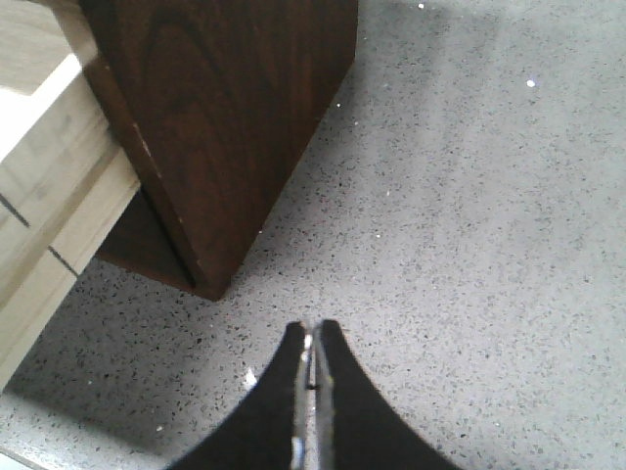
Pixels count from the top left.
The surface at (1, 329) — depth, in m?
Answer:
Looks like 0.157 meters.
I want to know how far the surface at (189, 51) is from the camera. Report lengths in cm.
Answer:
The surface at (189, 51) sits about 18.4 centimeters away.
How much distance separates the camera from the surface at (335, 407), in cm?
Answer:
Somewhere near 7.8 centimeters.
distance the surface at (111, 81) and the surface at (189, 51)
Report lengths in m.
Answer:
About 0.039 meters.
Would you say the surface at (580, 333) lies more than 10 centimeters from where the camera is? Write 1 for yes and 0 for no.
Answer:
1
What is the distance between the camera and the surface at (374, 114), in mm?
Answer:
384 millimeters.
